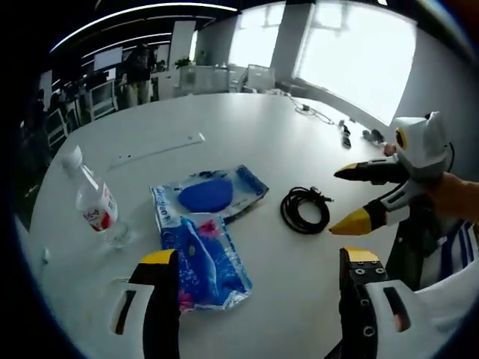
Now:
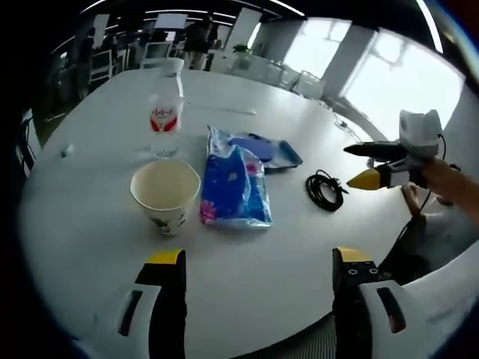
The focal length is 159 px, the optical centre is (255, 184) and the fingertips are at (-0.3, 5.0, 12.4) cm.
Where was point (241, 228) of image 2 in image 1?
[220, 311]
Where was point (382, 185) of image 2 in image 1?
[375, 227]
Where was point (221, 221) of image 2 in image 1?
[198, 307]
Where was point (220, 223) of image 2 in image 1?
[199, 308]
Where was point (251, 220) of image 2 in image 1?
[228, 298]
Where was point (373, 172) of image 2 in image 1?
[361, 215]
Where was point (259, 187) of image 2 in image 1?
[226, 250]
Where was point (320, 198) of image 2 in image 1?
[301, 223]
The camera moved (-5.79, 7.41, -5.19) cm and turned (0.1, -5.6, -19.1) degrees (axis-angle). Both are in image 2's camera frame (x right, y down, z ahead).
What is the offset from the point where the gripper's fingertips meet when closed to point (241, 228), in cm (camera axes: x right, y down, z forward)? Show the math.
In image 1: (220, 311)
Lens distortion: too large to triangulate
Depth: about 22.7 cm
Right of the camera = (x - centre x) * depth / focal length = (241 - 255) * 22.7 / 159 = -2.0 cm
Down from the camera = (y - centre y) * depth / focal length = (228 - 184) * 22.7 / 159 = 6.3 cm
Offset = (right, down, depth) - fingertips = (-2.0, 6.3, 22.7) - (-0.3, 5.0, 12.4) = (-1.7, 1.3, 10.3) cm
Between the fingers? no
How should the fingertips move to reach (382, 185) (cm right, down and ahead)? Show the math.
In image 1: (375, 227)
Lens distortion: too large to triangulate
Depth: about 16.4 cm
Right of the camera: about 17.3 cm
Down from the camera: about 0.1 cm
Offset = (right, down, depth) - fingertips = (17.3, 0.1, 16.4) - (-0.3, 5.0, 12.4) = (17.6, -4.9, 4.0) cm
Between the fingers? no
